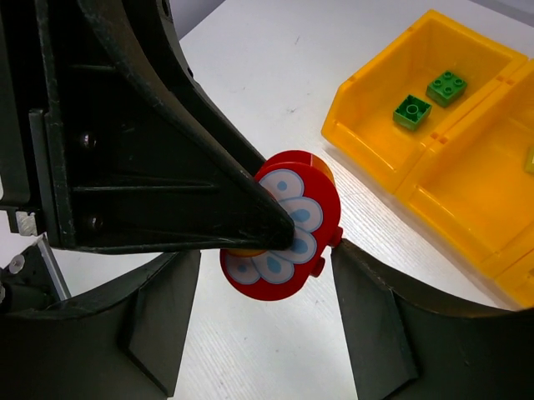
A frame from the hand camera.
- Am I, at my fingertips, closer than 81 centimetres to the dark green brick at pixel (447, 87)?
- Yes
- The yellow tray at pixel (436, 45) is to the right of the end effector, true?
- Yes
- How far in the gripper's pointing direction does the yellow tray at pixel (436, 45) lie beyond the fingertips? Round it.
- 31 centimetres
